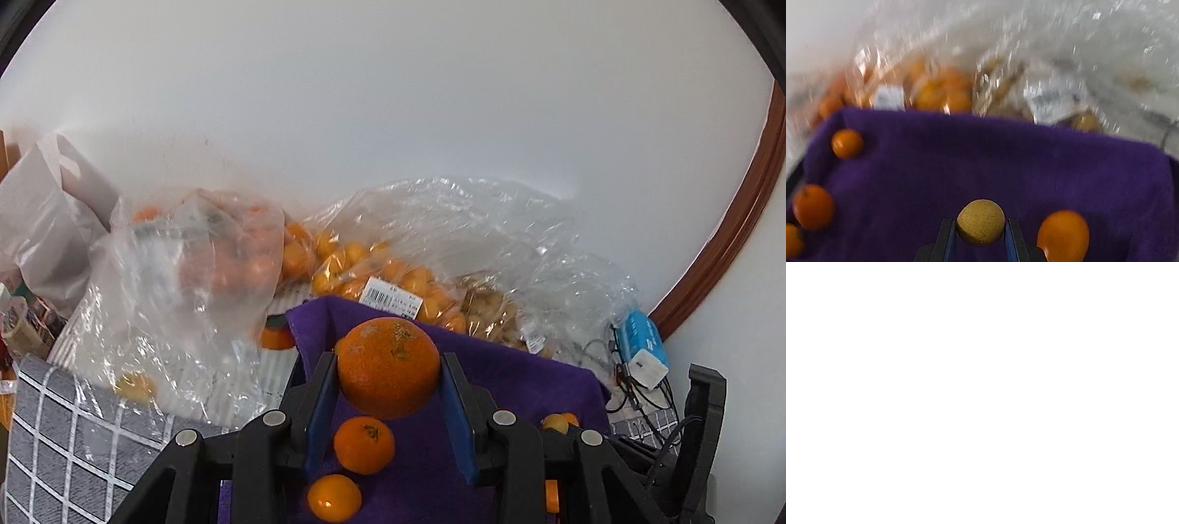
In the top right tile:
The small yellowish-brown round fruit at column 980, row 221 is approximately 2 centimeters in width.
